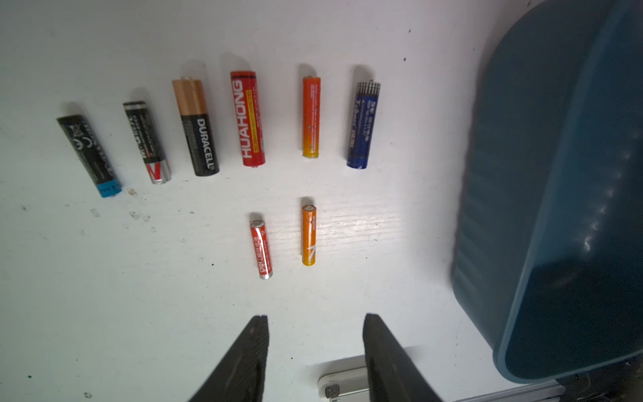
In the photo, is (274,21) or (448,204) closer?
(274,21)

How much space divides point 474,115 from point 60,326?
33.0 centimetres

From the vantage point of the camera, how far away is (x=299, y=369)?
0.737ft

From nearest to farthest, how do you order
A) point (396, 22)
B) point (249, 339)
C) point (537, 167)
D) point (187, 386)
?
point (249, 339) < point (537, 167) < point (396, 22) < point (187, 386)

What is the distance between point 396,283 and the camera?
0.655ft

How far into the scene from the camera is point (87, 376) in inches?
7.40

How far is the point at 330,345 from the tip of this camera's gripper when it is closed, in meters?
0.148

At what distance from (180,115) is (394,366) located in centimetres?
14.0

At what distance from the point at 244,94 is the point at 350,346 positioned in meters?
0.226

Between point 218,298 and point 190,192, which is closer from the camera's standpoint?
point 190,192

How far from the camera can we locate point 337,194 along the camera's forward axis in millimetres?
160

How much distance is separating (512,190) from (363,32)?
11.5cm

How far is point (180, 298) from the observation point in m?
0.173

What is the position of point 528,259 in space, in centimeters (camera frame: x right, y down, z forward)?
(10.9, 3.0, 11.7)

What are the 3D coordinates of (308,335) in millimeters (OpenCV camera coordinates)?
(-10, 119, 208)

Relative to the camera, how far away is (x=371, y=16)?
0.124 m

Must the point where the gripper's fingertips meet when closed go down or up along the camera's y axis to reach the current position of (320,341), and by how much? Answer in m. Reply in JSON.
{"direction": "down", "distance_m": 0.077}

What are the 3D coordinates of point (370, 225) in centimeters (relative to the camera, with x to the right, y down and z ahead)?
(4.0, 2.0, 17.4)

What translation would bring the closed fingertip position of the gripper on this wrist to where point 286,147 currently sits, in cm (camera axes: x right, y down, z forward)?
(-2.1, -8.1, 4.8)

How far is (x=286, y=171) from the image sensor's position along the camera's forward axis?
14.9cm

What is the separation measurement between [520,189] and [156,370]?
0.974 ft

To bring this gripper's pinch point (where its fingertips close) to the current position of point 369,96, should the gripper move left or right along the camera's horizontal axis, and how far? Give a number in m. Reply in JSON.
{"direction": "right", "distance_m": 0.029}

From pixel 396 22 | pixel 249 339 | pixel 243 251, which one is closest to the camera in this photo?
pixel 249 339

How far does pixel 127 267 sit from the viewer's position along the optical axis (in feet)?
0.517

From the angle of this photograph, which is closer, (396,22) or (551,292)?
(396,22)

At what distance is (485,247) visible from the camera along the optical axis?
0.148 m

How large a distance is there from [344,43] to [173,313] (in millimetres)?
216
